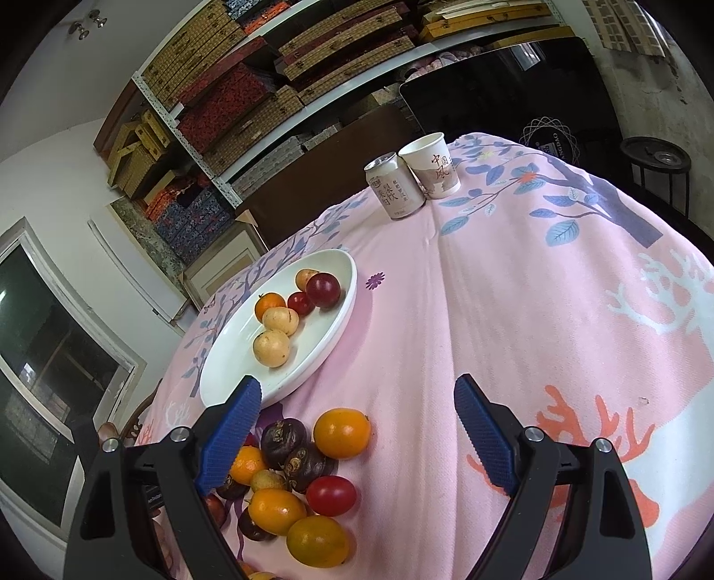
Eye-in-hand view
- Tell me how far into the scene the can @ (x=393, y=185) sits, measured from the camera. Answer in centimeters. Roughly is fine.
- 36 cm
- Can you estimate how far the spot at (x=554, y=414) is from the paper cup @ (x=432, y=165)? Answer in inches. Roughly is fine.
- 13 in
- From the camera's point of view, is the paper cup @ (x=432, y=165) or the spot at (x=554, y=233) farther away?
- The paper cup @ (x=432, y=165)
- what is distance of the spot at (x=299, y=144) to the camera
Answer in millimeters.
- 1071 mm
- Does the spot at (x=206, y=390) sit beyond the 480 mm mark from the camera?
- No
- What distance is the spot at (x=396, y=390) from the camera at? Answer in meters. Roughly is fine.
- 0.20 m
